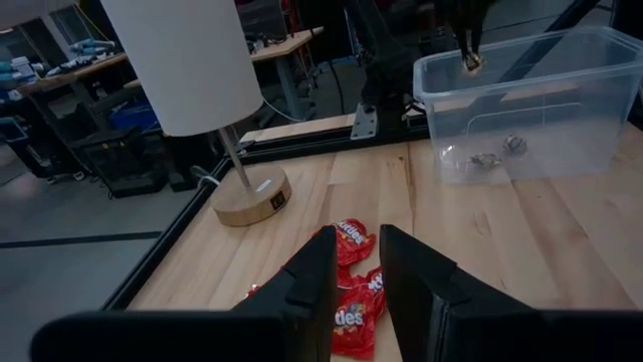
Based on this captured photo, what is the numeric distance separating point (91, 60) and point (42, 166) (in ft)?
4.345

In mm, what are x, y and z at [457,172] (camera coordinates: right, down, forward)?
(195, -17, 471)

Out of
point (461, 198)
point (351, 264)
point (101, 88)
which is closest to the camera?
point (351, 264)

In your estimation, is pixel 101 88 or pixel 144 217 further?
pixel 101 88

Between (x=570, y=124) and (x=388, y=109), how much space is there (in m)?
0.290

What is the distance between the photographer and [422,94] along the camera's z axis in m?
0.411

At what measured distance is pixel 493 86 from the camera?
38.1 centimetres

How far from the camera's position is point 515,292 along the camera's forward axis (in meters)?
0.320

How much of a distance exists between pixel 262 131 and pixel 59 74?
10.333 ft

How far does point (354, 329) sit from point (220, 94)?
0.329 metres

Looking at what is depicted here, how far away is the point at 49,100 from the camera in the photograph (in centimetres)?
303.3

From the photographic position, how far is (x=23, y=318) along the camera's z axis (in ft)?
5.968

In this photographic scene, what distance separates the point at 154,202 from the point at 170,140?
0.554m

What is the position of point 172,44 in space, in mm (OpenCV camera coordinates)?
(-183, -169, 391)

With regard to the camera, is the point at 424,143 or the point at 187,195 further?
the point at 187,195

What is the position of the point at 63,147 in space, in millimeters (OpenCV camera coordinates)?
(-2647, -372, 3278)

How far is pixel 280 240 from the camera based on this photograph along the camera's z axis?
0.479 meters

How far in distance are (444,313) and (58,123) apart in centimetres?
394.2

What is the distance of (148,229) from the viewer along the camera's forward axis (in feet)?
7.457

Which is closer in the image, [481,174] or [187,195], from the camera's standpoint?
[481,174]

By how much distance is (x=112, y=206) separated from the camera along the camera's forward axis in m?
2.723

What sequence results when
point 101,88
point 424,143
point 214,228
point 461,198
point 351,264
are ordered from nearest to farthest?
point 351,264 → point 461,198 → point 214,228 → point 424,143 → point 101,88

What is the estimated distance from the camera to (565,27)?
1.598 ft
